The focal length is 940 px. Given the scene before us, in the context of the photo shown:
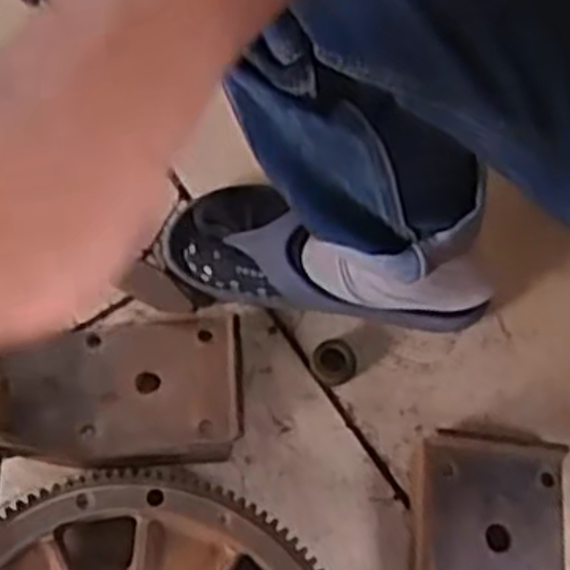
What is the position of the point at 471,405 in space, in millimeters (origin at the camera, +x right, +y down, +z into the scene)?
(141, 92, 731)

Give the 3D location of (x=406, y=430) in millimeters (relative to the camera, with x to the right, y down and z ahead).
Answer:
(91, 110, 721)

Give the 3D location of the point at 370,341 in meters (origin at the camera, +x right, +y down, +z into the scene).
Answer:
(0.067, 0.045, 0.758)

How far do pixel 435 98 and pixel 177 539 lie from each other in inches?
15.07

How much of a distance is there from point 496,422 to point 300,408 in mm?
147

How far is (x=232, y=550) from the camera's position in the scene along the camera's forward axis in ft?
2.123

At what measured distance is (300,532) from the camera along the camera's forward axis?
696 millimetres

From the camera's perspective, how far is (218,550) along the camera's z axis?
25.68 inches

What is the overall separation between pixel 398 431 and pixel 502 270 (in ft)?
0.499

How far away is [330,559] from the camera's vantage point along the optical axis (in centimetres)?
68.7

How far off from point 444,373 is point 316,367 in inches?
3.91

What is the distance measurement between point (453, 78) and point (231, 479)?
395 millimetres

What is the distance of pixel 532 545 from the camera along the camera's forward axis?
2.239 ft

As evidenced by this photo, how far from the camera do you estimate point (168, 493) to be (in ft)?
2.151

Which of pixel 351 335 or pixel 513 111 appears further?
pixel 351 335

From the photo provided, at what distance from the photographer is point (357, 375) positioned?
0.737 meters

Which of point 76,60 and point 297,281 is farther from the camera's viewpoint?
point 297,281

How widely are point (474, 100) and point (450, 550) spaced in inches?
14.77

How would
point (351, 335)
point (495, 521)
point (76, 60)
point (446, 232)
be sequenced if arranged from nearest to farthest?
point (76, 60), point (446, 232), point (495, 521), point (351, 335)

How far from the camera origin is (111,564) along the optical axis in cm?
69.6

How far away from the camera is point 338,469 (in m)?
0.710

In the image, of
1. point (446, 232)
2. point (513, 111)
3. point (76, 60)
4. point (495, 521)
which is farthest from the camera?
point (495, 521)

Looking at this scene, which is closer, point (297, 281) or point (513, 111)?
point (513, 111)
